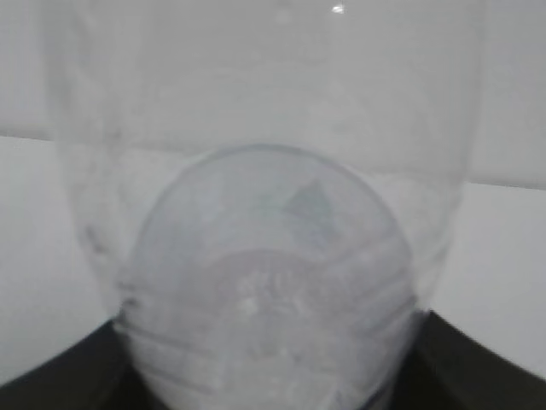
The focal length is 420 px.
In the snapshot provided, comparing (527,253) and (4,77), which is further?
(4,77)

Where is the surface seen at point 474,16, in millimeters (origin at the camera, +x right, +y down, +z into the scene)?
(175, -151, 370)

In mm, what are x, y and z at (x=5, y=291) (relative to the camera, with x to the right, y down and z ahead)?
(-216, 82, 338)

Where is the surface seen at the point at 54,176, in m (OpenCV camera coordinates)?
(-0.252, -0.015, 0.482)

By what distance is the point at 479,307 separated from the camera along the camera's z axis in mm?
321

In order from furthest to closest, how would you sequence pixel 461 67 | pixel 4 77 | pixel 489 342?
pixel 4 77 > pixel 461 67 > pixel 489 342

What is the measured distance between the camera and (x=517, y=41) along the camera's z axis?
14.73 inches

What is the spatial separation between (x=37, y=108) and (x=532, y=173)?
0.59 metres

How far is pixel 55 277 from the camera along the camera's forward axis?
35.1 cm

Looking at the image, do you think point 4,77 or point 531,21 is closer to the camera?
point 531,21

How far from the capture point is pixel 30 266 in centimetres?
36.2

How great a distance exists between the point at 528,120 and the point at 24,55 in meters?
0.56

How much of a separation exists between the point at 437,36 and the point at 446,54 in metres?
0.02

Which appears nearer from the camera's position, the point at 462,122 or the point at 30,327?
the point at 30,327

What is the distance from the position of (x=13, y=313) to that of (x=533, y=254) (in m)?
0.43

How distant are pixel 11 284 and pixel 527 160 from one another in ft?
1.63

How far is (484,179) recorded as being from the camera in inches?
18.18

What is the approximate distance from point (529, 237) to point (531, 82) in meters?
0.14

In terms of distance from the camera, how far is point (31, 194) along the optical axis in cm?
45.3

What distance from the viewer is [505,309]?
1.047 ft

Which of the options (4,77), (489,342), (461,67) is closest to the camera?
(489,342)

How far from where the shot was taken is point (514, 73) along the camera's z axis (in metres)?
0.39

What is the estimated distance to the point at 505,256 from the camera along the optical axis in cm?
36.8
